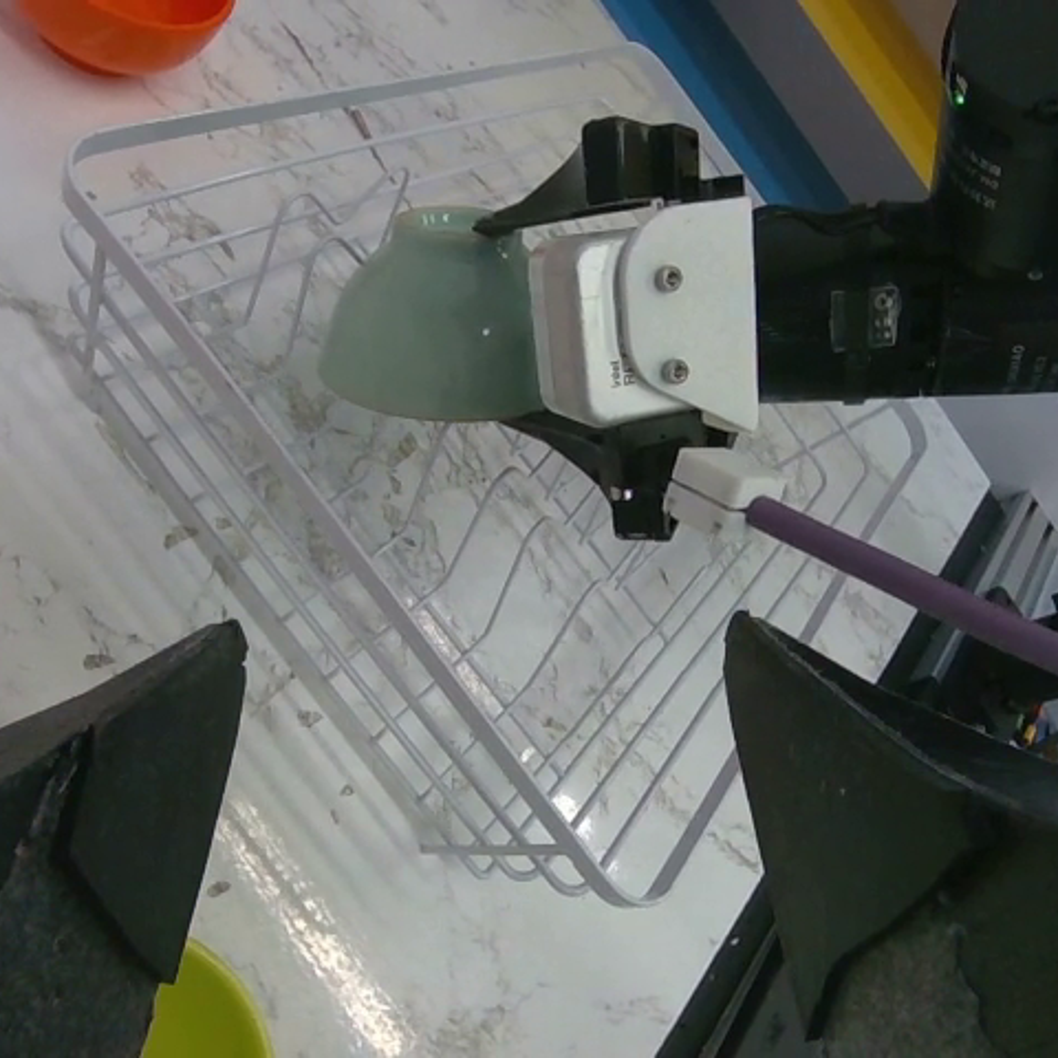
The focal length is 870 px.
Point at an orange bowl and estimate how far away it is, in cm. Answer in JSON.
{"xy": [117, 38], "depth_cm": 38.4}
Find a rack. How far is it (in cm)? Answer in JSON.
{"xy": [519, 662], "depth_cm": 43.1}
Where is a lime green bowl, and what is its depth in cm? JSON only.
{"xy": [206, 1015], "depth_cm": 25.3}
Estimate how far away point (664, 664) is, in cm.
49.0
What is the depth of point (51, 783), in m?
0.085
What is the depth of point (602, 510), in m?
0.513
